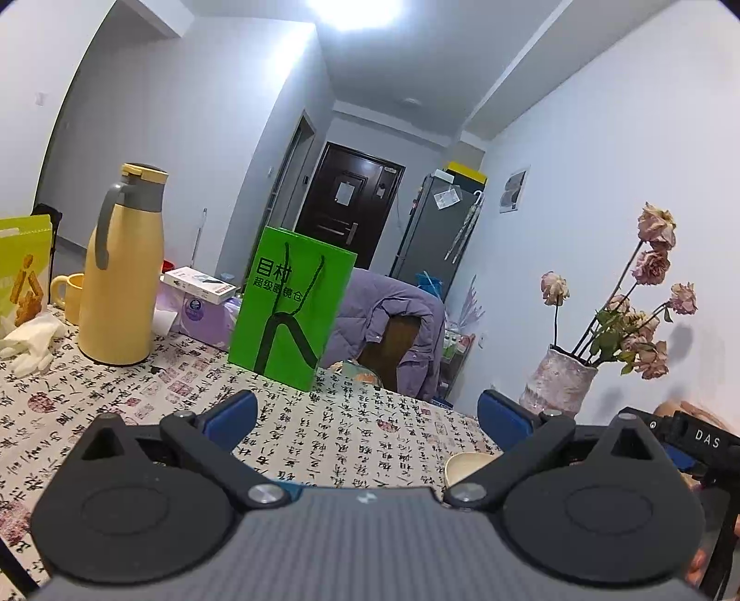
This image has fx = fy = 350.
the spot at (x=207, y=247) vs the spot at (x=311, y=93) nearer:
The spot at (x=207, y=247)
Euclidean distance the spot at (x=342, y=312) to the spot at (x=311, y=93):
3.12 meters
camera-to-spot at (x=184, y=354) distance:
0.58 meters
